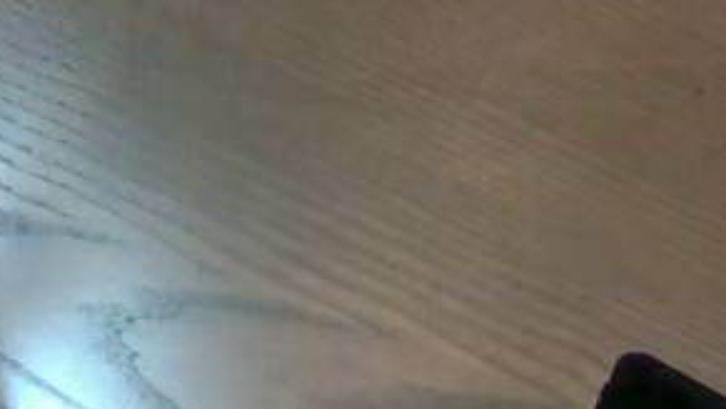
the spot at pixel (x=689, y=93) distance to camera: 354 mm.
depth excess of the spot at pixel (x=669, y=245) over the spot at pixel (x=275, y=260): 51 mm.
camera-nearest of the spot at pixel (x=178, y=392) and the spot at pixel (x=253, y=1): The spot at pixel (x=253, y=1).
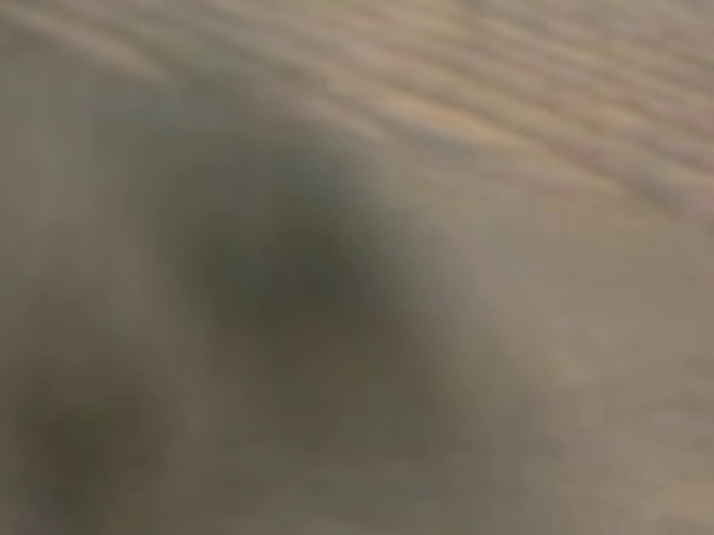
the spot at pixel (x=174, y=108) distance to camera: 363 mm.
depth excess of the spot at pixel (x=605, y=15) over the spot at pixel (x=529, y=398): 72 mm.
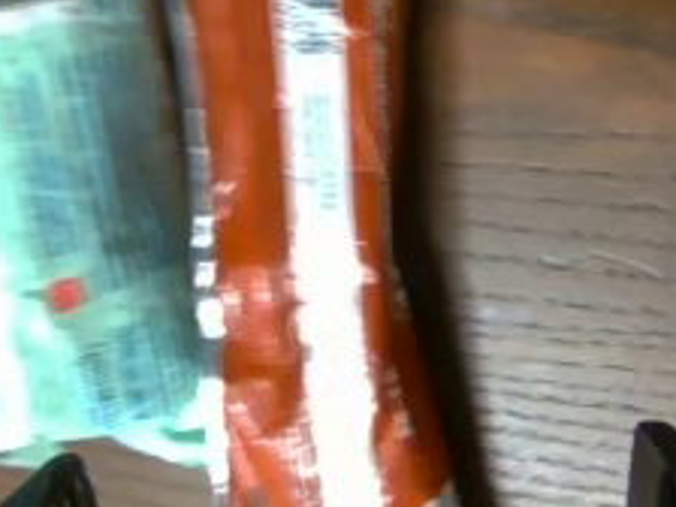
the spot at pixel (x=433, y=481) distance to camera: 167 mm.
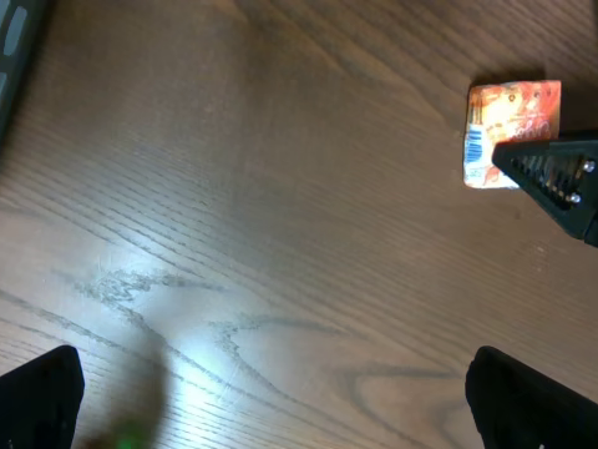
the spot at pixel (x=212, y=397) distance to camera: 326 mm.
